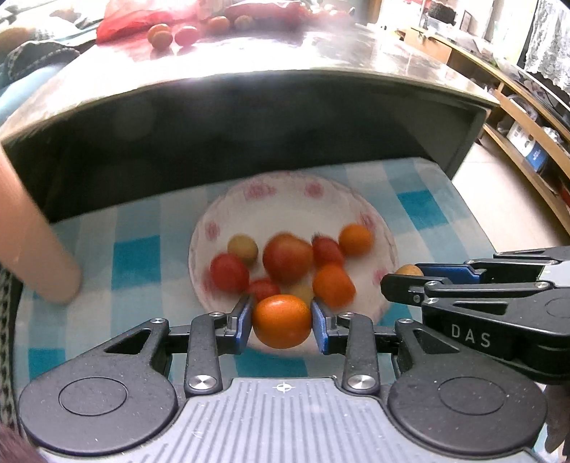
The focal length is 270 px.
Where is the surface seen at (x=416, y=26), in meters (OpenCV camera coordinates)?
(0.838, -1.318, 1.197)

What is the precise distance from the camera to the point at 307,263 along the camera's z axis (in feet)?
0.709

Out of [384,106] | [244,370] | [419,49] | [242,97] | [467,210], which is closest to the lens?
[244,370]

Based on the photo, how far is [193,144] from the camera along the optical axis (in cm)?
24.2

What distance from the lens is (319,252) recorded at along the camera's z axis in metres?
0.229

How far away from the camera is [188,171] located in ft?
0.884

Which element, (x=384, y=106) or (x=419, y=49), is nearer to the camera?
(x=384, y=106)

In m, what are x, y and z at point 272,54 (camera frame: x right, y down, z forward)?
(-0.012, -0.170, 0.219)

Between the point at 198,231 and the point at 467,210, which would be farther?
the point at 467,210

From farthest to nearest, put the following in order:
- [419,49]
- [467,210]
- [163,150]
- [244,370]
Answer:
[419,49]
[467,210]
[163,150]
[244,370]

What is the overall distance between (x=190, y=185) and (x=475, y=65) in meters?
1.642

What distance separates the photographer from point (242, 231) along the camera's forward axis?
256mm

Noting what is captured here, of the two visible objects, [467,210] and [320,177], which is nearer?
[320,177]

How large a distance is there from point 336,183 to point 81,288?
0.287 m

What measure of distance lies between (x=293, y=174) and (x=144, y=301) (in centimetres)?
19.2

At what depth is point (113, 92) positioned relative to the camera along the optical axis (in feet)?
0.538

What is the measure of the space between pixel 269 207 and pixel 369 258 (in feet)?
0.361

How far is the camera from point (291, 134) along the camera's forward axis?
0.267 metres

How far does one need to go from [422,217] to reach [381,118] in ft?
0.416

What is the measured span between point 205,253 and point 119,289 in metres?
0.096

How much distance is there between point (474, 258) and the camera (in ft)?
0.875

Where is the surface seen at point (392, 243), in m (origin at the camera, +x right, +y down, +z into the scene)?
(0.098, 0.010, 0.233)

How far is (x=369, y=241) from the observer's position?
0.235 meters
